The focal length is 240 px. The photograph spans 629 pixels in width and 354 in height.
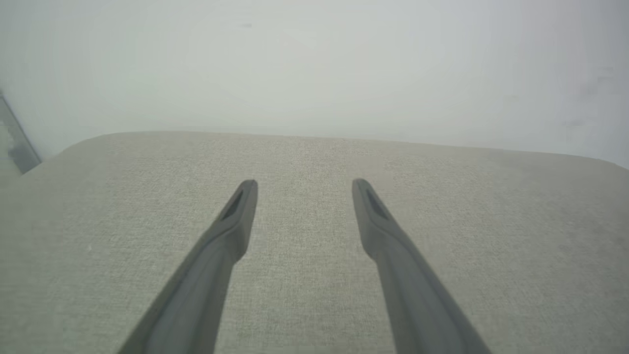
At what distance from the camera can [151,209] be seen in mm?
250

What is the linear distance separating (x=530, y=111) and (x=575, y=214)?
41.4cm

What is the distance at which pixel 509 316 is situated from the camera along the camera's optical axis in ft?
0.603

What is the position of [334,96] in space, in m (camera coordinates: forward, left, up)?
(0.550, -0.048, 0.167)

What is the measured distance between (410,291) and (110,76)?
2.320ft

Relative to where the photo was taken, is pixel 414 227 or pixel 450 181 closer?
pixel 414 227

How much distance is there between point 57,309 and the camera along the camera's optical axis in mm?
163

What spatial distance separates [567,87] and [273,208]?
0.758 metres

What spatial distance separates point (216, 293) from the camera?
0.066 meters

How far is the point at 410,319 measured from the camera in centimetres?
5.7

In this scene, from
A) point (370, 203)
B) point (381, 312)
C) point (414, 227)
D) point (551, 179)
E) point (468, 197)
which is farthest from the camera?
point (551, 179)

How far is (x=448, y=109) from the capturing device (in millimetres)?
576

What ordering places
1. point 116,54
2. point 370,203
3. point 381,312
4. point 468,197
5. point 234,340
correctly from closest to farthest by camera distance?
1. point 370,203
2. point 234,340
3. point 381,312
4. point 468,197
5. point 116,54

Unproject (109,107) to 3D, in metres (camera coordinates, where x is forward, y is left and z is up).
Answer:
(0.562, 0.487, 0.148)

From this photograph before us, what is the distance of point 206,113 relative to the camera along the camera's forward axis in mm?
569

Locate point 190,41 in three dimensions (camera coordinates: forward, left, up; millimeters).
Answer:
(486, 250, 263)

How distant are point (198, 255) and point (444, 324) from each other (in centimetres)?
6.4

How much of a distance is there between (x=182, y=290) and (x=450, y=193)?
0.322 meters

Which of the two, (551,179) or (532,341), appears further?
(551,179)

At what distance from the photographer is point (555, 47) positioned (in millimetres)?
504

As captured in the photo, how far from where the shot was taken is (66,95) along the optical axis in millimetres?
545

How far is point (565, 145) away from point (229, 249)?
925 mm

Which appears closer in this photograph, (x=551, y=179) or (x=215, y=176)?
(x=215, y=176)
